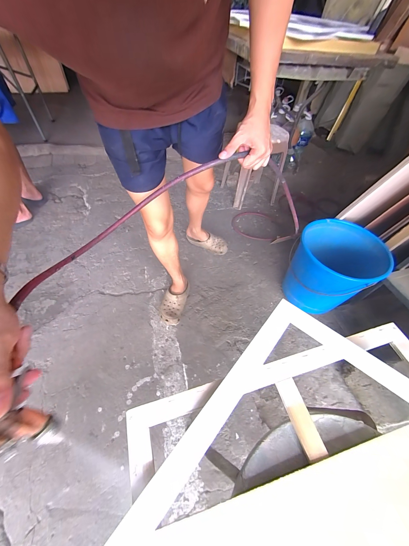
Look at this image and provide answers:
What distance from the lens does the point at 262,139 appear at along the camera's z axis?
0.434 metres

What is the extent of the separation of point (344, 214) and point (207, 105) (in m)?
0.733

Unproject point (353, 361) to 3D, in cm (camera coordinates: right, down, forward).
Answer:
(30.3, 18.0, 42.2)

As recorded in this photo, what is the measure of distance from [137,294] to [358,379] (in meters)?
0.976

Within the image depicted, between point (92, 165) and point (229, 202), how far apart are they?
3.923 ft

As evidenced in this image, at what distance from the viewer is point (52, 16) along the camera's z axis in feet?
0.606

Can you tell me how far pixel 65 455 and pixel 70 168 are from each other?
1841mm

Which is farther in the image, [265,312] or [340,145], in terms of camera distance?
[340,145]

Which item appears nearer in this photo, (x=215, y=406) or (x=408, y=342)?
(x=215, y=406)

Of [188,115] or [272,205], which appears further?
[272,205]

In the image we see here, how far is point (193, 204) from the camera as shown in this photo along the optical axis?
0.902 m

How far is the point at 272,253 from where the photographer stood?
3.995ft

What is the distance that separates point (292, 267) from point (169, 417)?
769mm

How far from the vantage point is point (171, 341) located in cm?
88.6

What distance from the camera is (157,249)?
74.4 cm

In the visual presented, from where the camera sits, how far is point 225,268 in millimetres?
1142

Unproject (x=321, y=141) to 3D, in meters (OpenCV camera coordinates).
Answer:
(1.232, -1.379, 2.174)

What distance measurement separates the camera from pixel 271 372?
41.3 cm

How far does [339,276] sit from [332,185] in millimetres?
1286

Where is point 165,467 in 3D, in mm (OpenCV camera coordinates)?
(-63, 315, 335)

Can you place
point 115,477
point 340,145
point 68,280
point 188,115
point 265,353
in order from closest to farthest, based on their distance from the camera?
point 265,353, point 188,115, point 115,477, point 68,280, point 340,145

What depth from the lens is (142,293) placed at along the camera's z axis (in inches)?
40.06

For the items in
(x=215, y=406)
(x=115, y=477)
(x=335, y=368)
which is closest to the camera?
(x=215, y=406)
